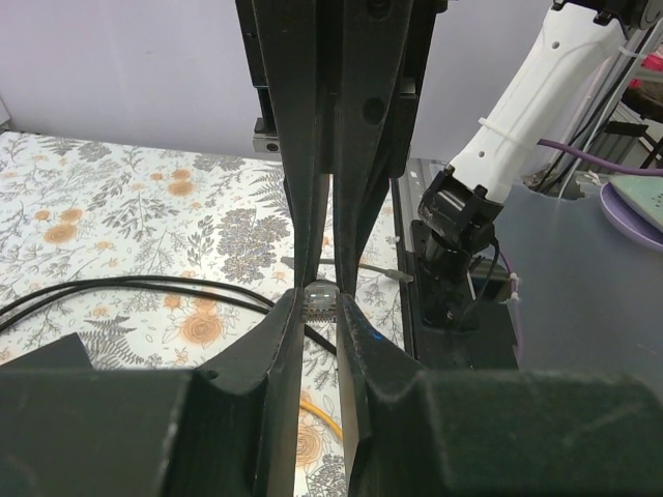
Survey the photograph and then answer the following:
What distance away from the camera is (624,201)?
693 mm

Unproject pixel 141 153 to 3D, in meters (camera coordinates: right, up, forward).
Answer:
(-0.323, 0.175, 0.716)

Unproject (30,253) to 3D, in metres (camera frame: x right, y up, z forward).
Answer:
(-0.383, -0.001, 0.525)

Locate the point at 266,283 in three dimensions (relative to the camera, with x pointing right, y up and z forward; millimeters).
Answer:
(-73, -40, 524)

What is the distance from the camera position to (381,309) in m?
0.510

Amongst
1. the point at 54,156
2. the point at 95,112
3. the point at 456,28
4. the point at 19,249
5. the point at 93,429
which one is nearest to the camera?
the point at 93,429

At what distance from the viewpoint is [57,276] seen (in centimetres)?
50.0

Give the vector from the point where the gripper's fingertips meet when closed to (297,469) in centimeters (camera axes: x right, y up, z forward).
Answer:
(-2.2, -17.9, 21.6)

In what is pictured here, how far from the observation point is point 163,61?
672 mm

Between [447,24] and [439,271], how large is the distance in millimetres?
389

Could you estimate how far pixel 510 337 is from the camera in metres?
0.495

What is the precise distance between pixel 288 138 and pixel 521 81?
0.358 m

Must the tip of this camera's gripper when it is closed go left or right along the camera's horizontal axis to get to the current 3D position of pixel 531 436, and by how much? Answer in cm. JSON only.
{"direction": "right", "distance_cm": 1.7}

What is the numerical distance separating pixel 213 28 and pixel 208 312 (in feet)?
1.473

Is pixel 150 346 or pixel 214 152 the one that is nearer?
pixel 150 346

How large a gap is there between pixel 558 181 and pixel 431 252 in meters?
0.373

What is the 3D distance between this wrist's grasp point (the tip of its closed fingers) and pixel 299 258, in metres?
0.020

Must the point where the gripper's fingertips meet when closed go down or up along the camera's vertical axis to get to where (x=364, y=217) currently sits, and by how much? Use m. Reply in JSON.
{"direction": "up", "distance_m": 0.033}

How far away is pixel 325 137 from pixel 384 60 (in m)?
0.034

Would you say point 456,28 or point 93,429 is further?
point 456,28

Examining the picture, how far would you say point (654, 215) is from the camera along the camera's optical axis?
0.646 metres

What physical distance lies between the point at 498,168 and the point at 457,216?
0.066 meters

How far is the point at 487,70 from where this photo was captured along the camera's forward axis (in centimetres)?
66.2

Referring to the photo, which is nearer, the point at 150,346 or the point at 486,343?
the point at 150,346

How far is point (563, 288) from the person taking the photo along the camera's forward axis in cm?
56.9

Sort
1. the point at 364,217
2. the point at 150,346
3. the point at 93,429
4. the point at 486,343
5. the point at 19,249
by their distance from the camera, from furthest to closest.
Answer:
the point at 19,249 → the point at 486,343 → the point at 150,346 → the point at 364,217 → the point at 93,429

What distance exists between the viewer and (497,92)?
2.245 feet
